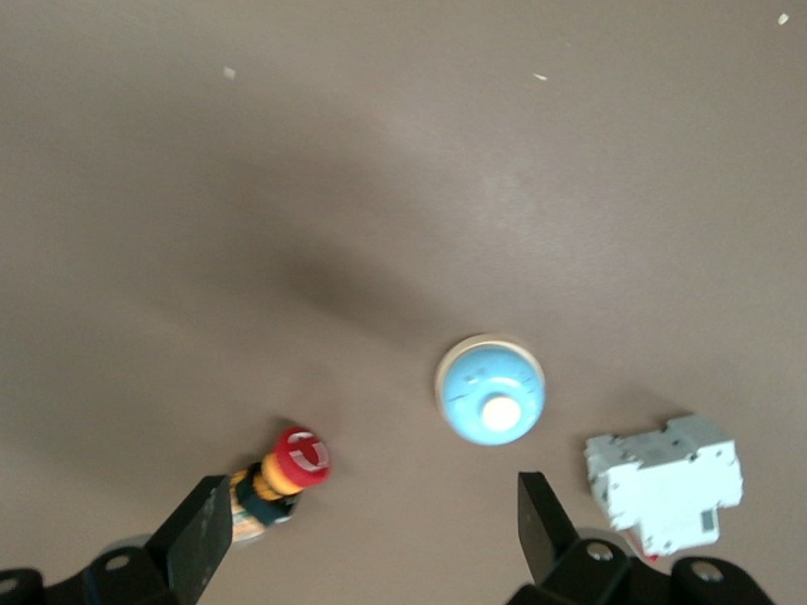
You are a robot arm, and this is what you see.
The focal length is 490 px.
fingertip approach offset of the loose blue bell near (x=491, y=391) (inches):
3.9
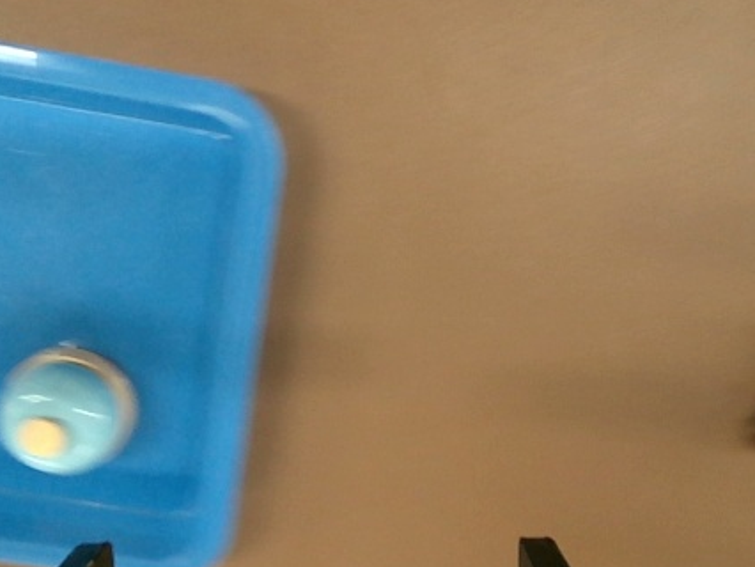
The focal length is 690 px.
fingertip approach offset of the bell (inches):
6.5
